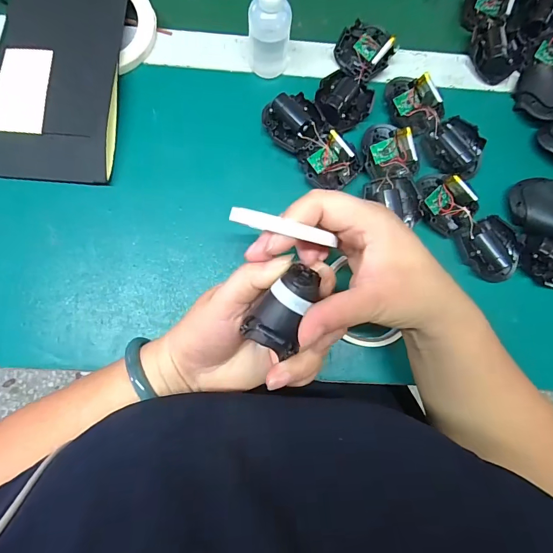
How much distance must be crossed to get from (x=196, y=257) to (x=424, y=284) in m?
0.206

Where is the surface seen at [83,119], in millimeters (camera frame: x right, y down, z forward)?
(-178, -145, 340)

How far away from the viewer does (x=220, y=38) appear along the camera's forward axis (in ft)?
1.226

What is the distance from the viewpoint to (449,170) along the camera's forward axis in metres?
0.352

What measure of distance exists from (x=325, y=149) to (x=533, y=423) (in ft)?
0.904

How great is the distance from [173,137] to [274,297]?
0.231 m

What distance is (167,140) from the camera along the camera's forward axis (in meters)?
0.359

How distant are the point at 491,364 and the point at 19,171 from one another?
422 mm

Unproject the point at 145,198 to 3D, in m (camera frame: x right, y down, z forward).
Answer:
(-0.124, -0.074, 0.350)

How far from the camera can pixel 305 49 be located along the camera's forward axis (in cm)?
37.8

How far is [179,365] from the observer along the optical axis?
0.258m

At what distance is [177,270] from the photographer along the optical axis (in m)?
0.343

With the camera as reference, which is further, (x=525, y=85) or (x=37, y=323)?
(x=525, y=85)

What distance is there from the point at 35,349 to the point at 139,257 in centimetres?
12.0

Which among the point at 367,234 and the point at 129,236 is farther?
the point at 129,236

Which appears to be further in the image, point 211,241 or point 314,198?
point 211,241

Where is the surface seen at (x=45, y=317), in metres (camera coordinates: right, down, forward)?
(-0.207, 0.037, 0.331)

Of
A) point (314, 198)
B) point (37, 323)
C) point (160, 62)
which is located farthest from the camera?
point (160, 62)

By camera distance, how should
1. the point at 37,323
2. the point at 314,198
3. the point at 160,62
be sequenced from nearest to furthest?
1. the point at 314,198
2. the point at 37,323
3. the point at 160,62

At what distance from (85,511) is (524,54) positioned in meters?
0.509

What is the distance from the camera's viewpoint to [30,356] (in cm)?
32.7

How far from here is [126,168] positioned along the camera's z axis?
0.352 m

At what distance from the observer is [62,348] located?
0.328 metres
